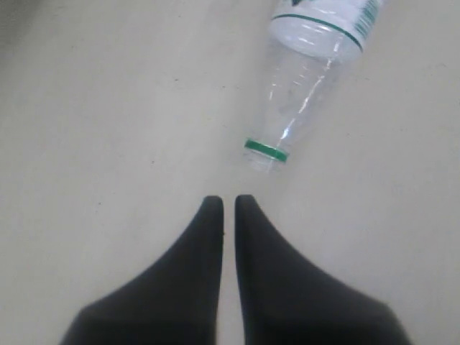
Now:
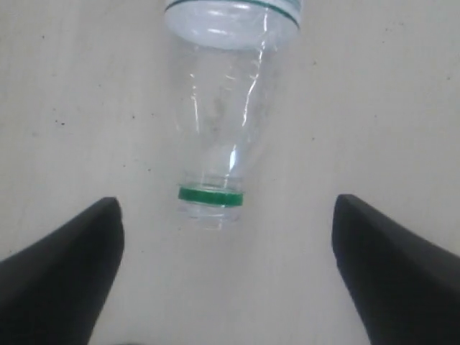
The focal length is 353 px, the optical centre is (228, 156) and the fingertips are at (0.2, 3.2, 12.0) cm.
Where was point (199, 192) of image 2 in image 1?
[260, 145]
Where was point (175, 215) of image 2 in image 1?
[238, 156]
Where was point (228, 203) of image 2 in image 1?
[276, 157]
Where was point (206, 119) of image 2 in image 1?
[278, 100]
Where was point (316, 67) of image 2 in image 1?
[367, 82]
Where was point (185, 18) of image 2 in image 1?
[284, 27]
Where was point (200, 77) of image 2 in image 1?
[282, 71]
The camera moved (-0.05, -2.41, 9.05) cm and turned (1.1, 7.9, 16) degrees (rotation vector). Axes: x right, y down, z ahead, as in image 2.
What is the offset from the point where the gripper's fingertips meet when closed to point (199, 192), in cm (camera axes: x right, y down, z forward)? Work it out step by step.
Same point in image 1: (260, 145)
Lens distortion: small
Corrected for the turn = (260, 145) rotated by (-1.1, -7.9, -16) degrees = (209, 150)
Disparity in y = 150 - 192 = -42 px
Pixels from centre = 150 - 156 = -6 px
Depth = (focal length · move down - pixels from centre · move ahead) / disparity = (353 · (-2.41) - (-6) · 9.05) / (-42) = (-850.73 - (-54.3)) / (-42) = -796.43 / (-42) = 19.0 cm
Right of the camera = (x - centre x) · depth / focal length = (199 - 228) · 19.0 / 353 = -1.6 cm
Down from the camera = (y - centre y) · depth / focal length = (192 - 156) · 19.0 / 353 = 1.9 cm
From the fingertips = (right, down, depth) - fingertips = (-1.6, 1.9, 19.0) - (0.2, 3.2, 12.0) = (-1.8, -1.3, 7.0) cm
Would the fingertips close on that exact spot? no
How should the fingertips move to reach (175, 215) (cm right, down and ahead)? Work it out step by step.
Same point in image 1: (238, 156)
Lens distortion: small
Corrected for the turn = (238, 156) rotated by (-1.1, -7.9, -16) degrees = (190, 167)
Disparity in y = 167 - 215 = -48 px
Pixels from centre = 167 - 156 = 11 px
Depth = (focal length · move down - pixels from centre · move ahead) / disparity = (353 · (-2.41) - 11 · 9.05) / (-48) = (-850.73 - 99.55) / (-48) = -950.28 / (-48) = 19.8 cm
Right of the camera = (x - centre x) · depth / focal length = (175 - 228) · 19.8 / 353 = -3.0 cm
Down from the camera = (y - centre y) · depth / focal length = (215 - 156) · 19.8 / 353 = 3.3 cm
From the fingertips = (right, down, depth) - fingertips = (-3.0, 3.3, 19.8) - (0.2, 3.2, 12.0) = (-3.2, 0.1, 7.8) cm
Would the fingertips close on that exact spot? no
